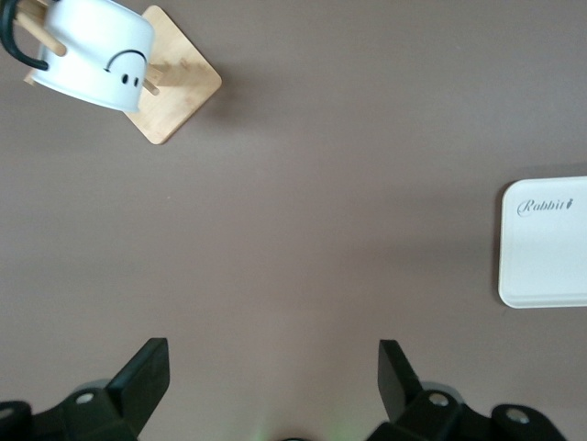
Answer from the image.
Prompt: Give me the depth of the surface at (365, 404).
Response: 673 millimeters

Prompt: Is the surface at (265, 116) farther from the camera than the surface at (222, 399), or is it the other way around?
Response: The surface at (222, 399)

Prompt: depth of the surface at (417, 250) relative to the surface at (380, 352), how much more
Response: 466 millimeters

